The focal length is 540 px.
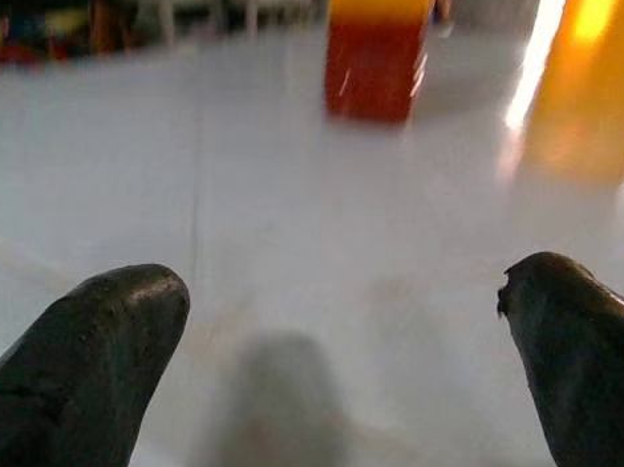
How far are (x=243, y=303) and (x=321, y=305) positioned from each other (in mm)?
25

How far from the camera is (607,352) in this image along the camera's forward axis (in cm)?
7.2

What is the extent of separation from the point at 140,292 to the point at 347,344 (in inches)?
3.16

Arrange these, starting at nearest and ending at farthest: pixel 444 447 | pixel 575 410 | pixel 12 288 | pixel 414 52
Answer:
1. pixel 575 410
2. pixel 444 447
3. pixel 12 288
4. pixel 414 52

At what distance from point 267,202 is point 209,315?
83 millimetres

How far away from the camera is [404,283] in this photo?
0.18 m

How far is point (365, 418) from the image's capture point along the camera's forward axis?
0.430ft

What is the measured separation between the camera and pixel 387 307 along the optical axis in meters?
0.17

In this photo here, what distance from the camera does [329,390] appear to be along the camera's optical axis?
13.9 cm

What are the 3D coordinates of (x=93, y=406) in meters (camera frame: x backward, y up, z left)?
(-0.066, -0.022, 0.027)

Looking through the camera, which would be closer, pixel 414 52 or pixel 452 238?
pixel 452 238

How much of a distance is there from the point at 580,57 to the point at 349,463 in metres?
0.22

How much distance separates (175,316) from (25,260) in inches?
4.67

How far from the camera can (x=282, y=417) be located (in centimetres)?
13.2

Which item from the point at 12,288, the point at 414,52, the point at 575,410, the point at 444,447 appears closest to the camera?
the point at 575,410

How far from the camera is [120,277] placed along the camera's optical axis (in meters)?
0.09

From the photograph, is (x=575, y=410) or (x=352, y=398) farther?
(x=352, y=398)

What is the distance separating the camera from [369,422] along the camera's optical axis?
0.428 ft

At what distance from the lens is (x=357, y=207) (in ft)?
0.77

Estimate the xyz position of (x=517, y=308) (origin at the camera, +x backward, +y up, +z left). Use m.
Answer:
(-0.098, -0.014, -0.037)

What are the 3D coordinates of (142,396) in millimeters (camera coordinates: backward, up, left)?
(-84, -26, 27)

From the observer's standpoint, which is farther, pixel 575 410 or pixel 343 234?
pixel 343 234
